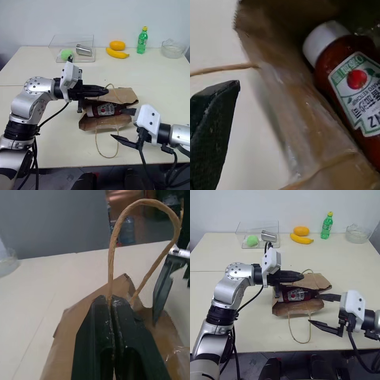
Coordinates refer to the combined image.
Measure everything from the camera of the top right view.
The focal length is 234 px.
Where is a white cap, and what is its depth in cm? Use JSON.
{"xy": [324, 39], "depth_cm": 19.8}
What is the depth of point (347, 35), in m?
0.196
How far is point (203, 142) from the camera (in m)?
0.066
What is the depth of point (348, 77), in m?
0.177
